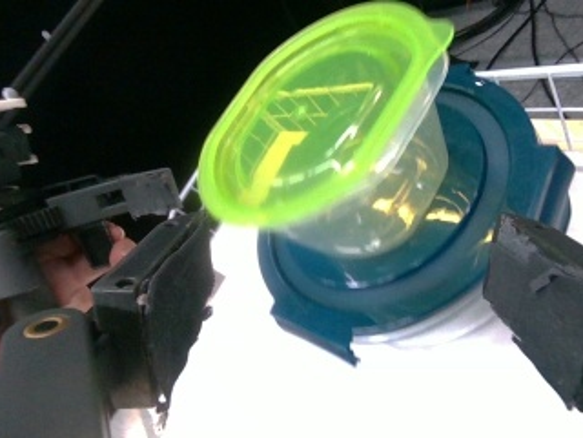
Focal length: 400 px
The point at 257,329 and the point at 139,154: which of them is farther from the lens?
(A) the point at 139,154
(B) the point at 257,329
A
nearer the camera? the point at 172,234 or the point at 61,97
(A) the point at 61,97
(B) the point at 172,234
B
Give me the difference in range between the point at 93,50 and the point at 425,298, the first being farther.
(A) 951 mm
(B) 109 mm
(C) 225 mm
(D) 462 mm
A
